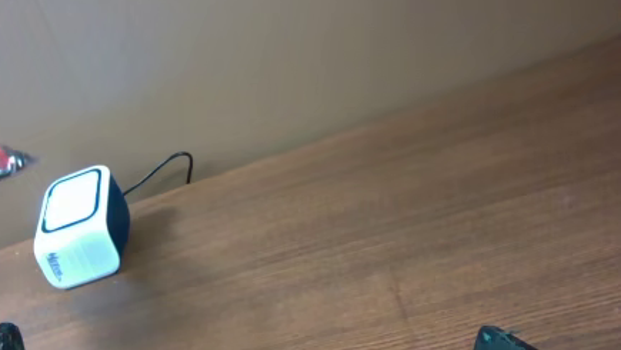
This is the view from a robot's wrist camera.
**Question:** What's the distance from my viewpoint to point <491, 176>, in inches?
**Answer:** Approximately 17.4 in.

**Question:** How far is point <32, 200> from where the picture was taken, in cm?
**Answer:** Depth: 63.4 cm.

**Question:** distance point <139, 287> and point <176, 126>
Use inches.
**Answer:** Looks like 9.7 in.

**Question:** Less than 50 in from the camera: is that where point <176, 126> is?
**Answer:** yep

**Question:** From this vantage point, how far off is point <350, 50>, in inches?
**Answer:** Maybe 23.5 in.

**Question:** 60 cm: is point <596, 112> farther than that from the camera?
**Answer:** nope

